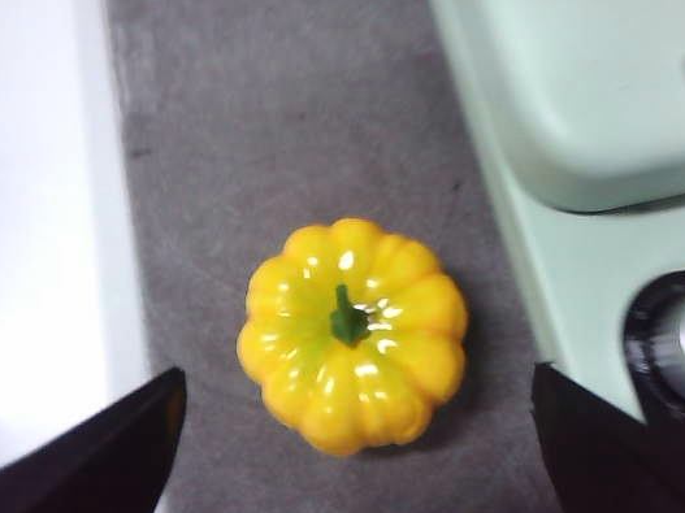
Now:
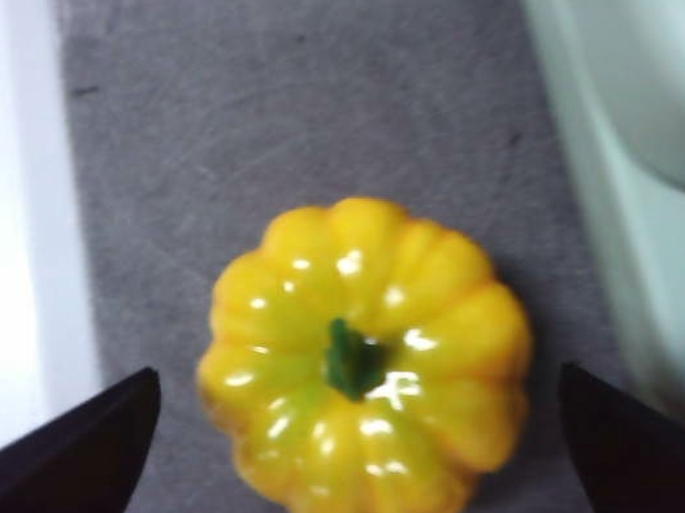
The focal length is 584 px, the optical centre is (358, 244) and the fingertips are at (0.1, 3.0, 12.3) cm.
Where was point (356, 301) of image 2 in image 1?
[350, 283]
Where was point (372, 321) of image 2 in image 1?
[360, 295]
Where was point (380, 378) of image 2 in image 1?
[366, 332]
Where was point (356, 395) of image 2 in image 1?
[351, 343]
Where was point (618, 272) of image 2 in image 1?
[525, 277]
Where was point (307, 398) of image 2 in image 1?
[317, 347]
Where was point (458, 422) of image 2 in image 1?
[417, 358]
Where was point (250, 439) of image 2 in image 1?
[277, 378]
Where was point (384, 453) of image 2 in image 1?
[370, 381]
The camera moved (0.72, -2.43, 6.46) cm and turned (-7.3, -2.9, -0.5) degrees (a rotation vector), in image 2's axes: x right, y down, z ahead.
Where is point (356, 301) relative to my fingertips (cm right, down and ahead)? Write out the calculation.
Same point in image 1: (350, 283)
Lens distortion: small
Corrected for the turn = (350, 283) rotated by (7.3, 2.9, 0.5) degrees = (380, 209)
Shift in y = 209 − 301 = -92 px
Pixels from centre = 209 − 244 = -35 px
Depth = (focal length × move down − pixels from centre × move ahead) ÷ shift = (584 × (-2.43) − (-35) × 6.46) ÷ (-92) = (-1419.12 − (-226.1)) ÷ (-92) = -1193.02 ÷ (-92) = 13.0 cm
Right of the camera = (x − centre x) × depth ÷ focal length = (356 − 358) × 13.0 ÷ 584 = 0.0 cm
Down from the camera = (y − centre y) × depth ÷ focal length = (301 − 244) × 13.0 ÷ 584 = 1.3 cm
From the fingertips = (right, down, depth) − fingertips = (0.0, 1.3, 13.0) − (0.1, 3.0, 12.3) = (-0.1, -1.7, 0.7) cm
Would closing now pinch that exact spot? maybe
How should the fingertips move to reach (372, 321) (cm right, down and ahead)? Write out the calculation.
Same point in image 1: (360, 295)
Lens distortion: small
Corrected for the turn = (360, 295) rotated by (7.3, 2.9, 0.5) degrees = (389, 221)
Shift in y = 221 − 321 = -100 px
Pixels from centre = 221 − 244 = -23 px
Depth = (focal length × move down − pixels from centre × move ahead) ÷ shift = (584 × (-2.43) − (-23) × 6.46) ÷ (-100) = (-1419.12 − (-148.58)) ÷ (-100) = -1270.54 ÷ (-100) = 12.7 cm
Right of the camera = (x − centre x) × depth ÷ focal length = (372 − 358) × 12.7 ÷ 584 = 0.3 cm
Down from the camera = (y − centre y) × depth ÷ focal length = (321 − 244) × 12.7 ÷ 584 = 1.7 cm
From the fingertips = (right, down, depth) − fingertips = (0.3, 1.7, 12.7) − (0.1, 3.0, 12.3) = (0.2, -1.3, 0.4) cm
Would closing now pinch that exact spot? maybe
